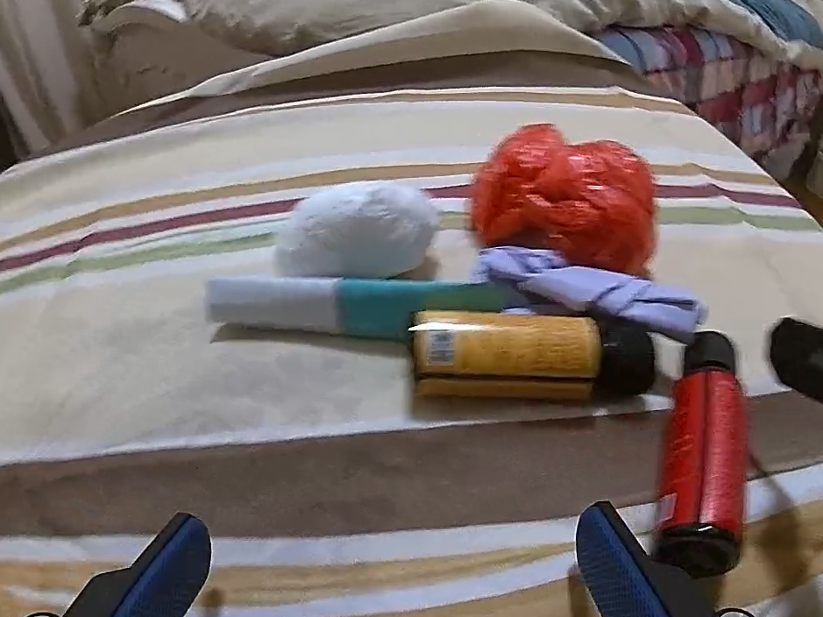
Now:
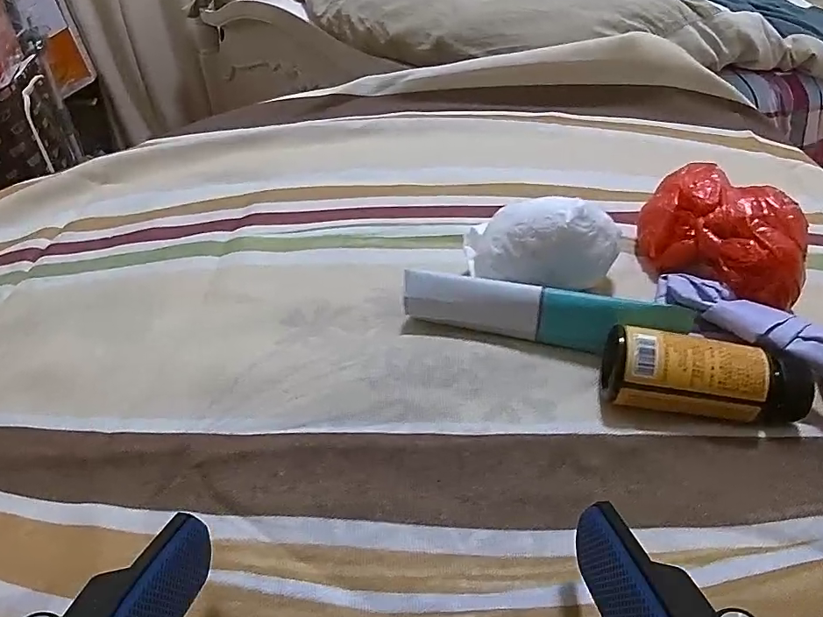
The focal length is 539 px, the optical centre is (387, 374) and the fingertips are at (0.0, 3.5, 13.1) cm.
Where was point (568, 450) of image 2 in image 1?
[365, 449]
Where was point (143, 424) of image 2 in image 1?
out of view
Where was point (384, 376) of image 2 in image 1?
[188, 388]
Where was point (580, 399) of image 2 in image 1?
[387, 392]
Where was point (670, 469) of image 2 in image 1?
[482, 461]
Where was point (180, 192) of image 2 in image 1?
[32, 218]
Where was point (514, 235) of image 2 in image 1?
[306, 229]
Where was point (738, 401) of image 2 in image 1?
[560, 380]
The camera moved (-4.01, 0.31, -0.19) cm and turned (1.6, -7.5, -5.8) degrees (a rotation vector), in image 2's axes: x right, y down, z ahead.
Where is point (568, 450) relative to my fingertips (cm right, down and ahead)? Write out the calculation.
Same point in image 1: (365, 449)
Lens distortion: small
With the camera's turn undone = (365, 449) rotated by (-1.6, 7.5, 5.8) degrees = (427, 466)
Shift in x = 427 - 568 = -141 px
Pixels from centre = 427 - 387 = 40 px
Depth = (focal length * move right - pixels from centre * move ahead) / shift = (539 * (-4.01) - 40 * (-0.19)) / (-141) = (-2161.39 - (-7.6)) / (-141) = -2153.79 / (-141) = 15.3 cm
Right of the camera ≈ 5.3 cm
Down from the camera ≈ 2.2 cm
From the fingertips = (right, down, depth) - fingertips = (5.3, 2.2, 15.3) - (0.0, 3.5, 13.1) = (5.3, -1.3, 2.2) cm
Between the fingers? no
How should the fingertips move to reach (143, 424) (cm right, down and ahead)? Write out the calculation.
Same point in image 1: out of view, so can't triangulate
Depth ≈ 16.7 cm
Right of the camera ≈ -8.2 cm
Down from the camera ≈ 1.7 cm
From the fingertips = (right, down, depth) - fingertips = (-8.2, 1.7, 16.7) - (0.0, 3.5, 13.1) = (-8.2, -1.8, 3.6) cm
Between the fingers? no
